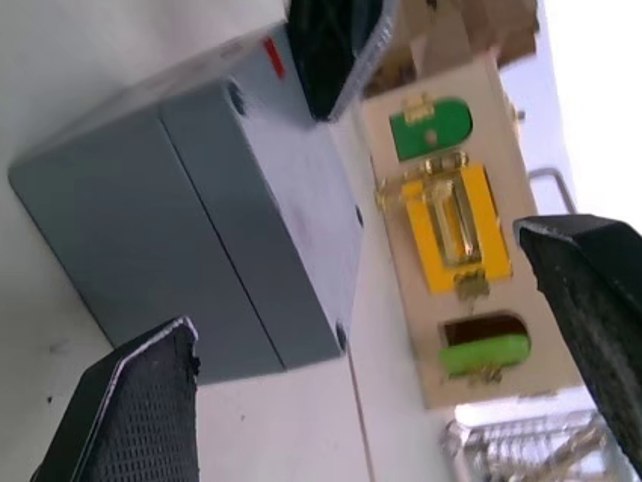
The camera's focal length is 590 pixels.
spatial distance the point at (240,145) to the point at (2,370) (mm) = 59
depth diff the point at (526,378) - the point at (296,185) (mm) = 369
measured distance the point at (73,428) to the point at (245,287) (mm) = 57
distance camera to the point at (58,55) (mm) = 141
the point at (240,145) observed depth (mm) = 110
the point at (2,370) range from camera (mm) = 100
